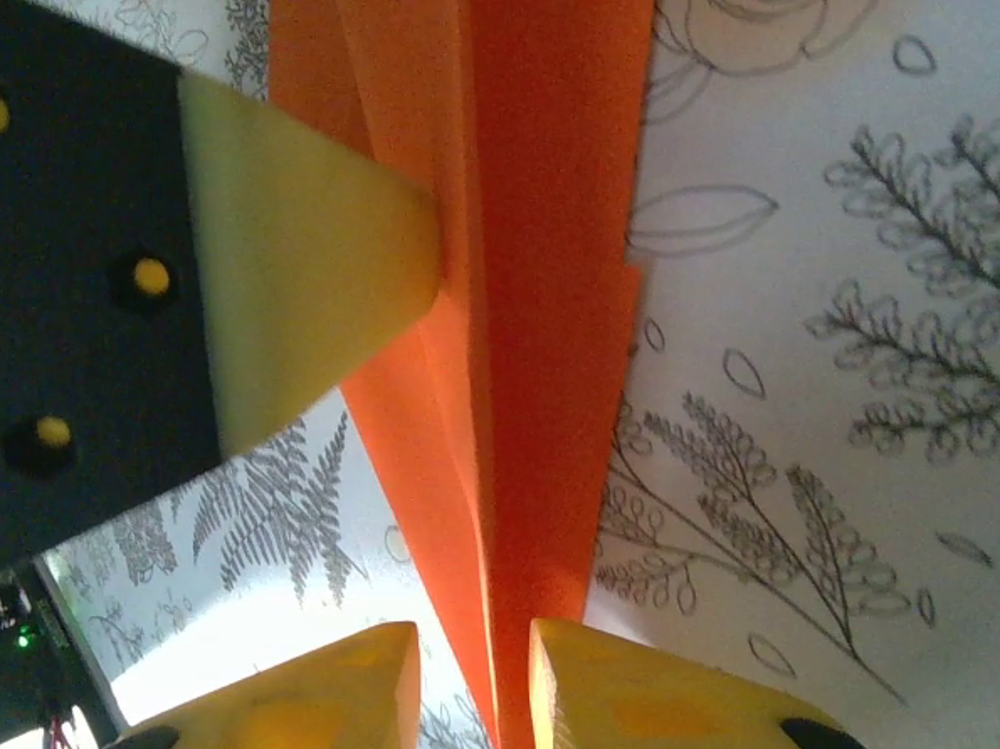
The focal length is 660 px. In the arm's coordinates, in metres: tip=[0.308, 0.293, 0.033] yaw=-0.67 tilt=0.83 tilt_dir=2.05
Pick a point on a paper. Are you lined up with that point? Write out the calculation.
Paper: at (800, 536)
Going straight down, the gripper lands at: (550, 611)
Gap right in the image ≈ 0.036 m
Gap up in the image ≈ 0.020 m
Image right, in the arm's axes = (cos(yaw), sin(yaw)) = (cos(-0.67), sin(-0.67)) = (0.784, -0.621)
Image up, in the arm's axes = (-sin(yaw), cos(yaw)) = (0.621, 0.784)
Move = gap right × image right + gap up × image up = 0.036 × (0.784, -0.621) + 0.020 × (0.621, 0.784) = (0.041, -0.007) m
Goal = tip + move = (0.308, 0.293) + (0.041, -0.007) = (0.349, 0.286) m
Distance to move = √(0.041² + (-0.007)²) = 0.042 m
Lined up (within 0.02 m)? 0.042 ≥ 0.02, so no
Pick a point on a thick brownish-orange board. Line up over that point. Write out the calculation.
Thick brownish-orange board: at (505, 103)
Going straight down, the gripper lands at: (550, 611)
Gap right in the image ≈ -0.004 m
Gap up in the image ≈ 0.077 m
Image right, in the arm's axes = (cos(yaw), sin(yaw)) = (cos(-0.67), sin(-0.67)) = (0.784, -0.621)
Image up, in the arm's axes = (-sin(yaw), cos(yaw)) = (0.621, 0.784)
Move = gap right × image right + gap up × image up = -0.004 × (0.784, -0.621) + 0.077 × (0.621, 0.784) = (0.045, 0.063) m
Goal = tip + move = (0.308, 0.293) + (0.045, 0.063) = (0.353, 0.356) m
Distance to move = √(0.045² + 0.063²) = 0.077 m
Lined up before the move (within 0.02 m)? 0.077 ≥ 0.02, so no
